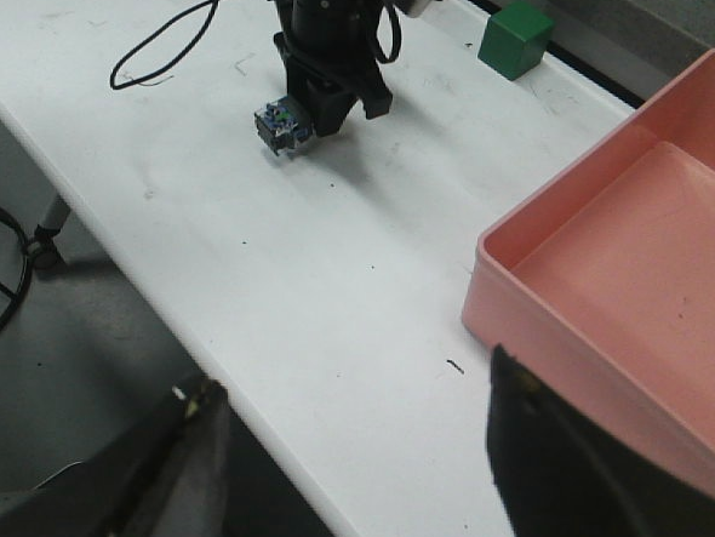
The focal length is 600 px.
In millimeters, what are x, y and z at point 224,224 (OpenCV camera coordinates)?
(-110, -36, 491)

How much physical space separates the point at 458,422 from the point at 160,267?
0.829 ft

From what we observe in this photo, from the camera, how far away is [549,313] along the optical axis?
35.8cm

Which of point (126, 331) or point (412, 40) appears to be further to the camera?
point (126, 331)

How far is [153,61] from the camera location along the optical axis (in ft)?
1.911

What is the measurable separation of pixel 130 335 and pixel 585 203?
1.023 meters

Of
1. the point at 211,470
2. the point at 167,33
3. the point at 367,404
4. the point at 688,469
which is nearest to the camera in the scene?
the point at 211,470

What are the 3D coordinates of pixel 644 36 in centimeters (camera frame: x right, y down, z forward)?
(26.1, -21.1, 54.8)

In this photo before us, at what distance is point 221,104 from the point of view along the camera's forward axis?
1.837 ft

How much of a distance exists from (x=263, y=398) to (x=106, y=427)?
880 millimetres

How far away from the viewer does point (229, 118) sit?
0.552 m

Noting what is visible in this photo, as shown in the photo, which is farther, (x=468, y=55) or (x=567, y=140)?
(x=468, y=55)

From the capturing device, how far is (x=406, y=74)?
1.983ft

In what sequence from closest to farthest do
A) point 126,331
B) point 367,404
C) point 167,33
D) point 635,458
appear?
point 635,458 < point 367,404 < point 167,33 < point 126,331

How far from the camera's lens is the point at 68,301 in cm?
129.1

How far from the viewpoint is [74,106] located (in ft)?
1.783

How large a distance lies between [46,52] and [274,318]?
369mm

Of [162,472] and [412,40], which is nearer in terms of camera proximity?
[162,472]

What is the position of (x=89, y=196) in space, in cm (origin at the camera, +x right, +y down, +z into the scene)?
(-22.4, -6.0, 49.3)

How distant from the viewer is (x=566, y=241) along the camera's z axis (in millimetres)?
504

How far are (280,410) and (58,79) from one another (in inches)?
15.28

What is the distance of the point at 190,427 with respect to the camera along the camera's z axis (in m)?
0.094

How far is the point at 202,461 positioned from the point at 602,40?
0.606 metres
